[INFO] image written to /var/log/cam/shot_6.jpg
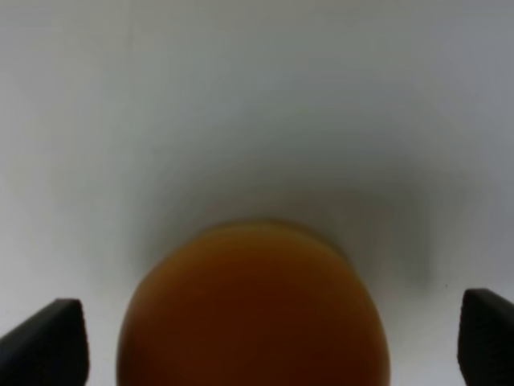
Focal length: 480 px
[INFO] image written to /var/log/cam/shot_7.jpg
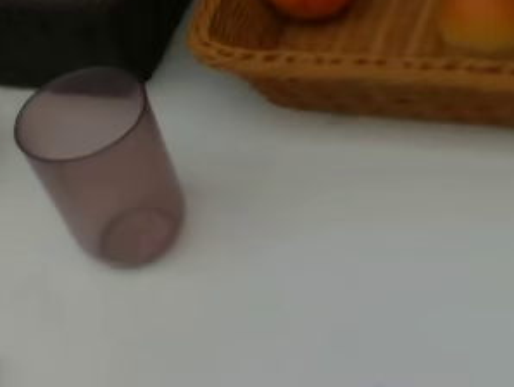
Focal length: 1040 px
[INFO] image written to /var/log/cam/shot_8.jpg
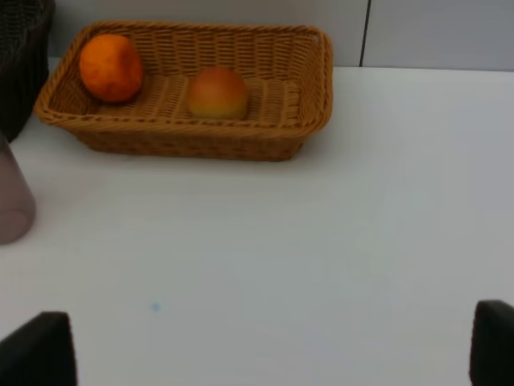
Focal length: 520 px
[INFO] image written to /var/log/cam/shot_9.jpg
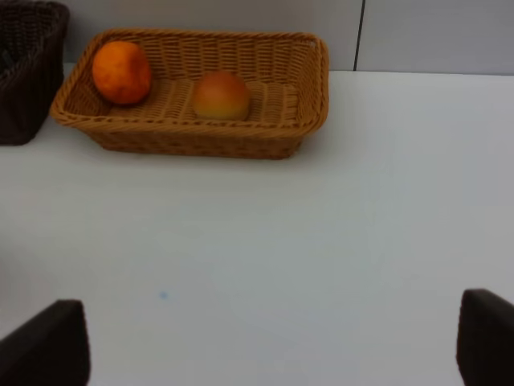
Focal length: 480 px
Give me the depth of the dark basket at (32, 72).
53.0 centimeters
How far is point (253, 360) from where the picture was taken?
38.5 centimeters
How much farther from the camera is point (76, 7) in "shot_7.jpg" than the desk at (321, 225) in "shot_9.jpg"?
13.5 centimeters
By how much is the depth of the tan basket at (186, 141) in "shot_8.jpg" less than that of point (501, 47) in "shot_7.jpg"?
8.6 centimeters
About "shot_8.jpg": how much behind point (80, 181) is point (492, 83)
9.5 centimeters
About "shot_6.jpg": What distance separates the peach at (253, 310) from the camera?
11.0 centimeters
